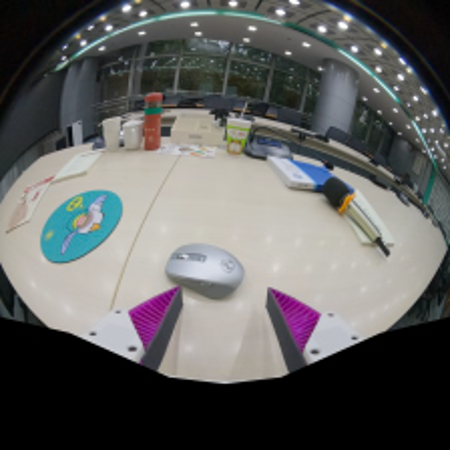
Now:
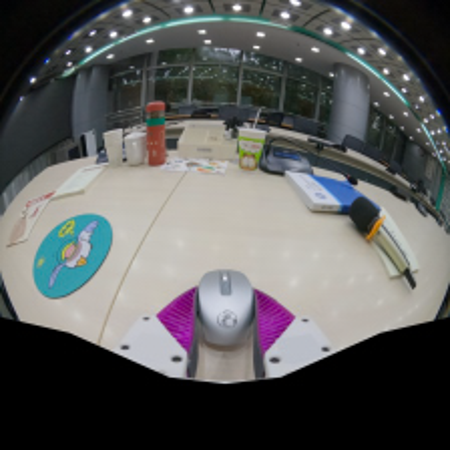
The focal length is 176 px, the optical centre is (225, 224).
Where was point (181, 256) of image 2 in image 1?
[185, 217]
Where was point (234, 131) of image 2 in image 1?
[222, 120]
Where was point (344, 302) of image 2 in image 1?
[318, 255]
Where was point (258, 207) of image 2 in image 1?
[244, 184]
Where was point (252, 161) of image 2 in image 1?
[238, 147]
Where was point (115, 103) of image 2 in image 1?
[101, 93]
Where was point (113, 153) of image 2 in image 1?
[111, 139]
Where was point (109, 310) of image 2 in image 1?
[126, 262]
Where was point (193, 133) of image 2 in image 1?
[185, 122]
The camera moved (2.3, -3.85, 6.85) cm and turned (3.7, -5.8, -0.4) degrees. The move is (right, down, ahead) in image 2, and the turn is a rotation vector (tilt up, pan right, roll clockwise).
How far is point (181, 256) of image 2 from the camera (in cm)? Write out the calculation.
Same point in image 1: (185, 217)
Lens distortion: small
Without the rotation = (185, 217) rotated by (-3.7, 5.8, 0.4) degrees = (203, 228)
Parallax in y = 228 − 256 = -28 px
Pixels from centre = 228 − 224 = 4 px
Depth = (focal length × move down − pixels from centre × move ahead) ÷ parallax = (176 × (-3.85) − 4 × 6.85) ÷ (-28) = (-677.6 − 27.4) ÷ (-28) = -705 ÷ (-28) = 25.2 cm
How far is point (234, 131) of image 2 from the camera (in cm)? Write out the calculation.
Same point in image 1: (222, 120)
Lens distortion: too large to triangulate
Depth by eye ≈ 60.4 cm
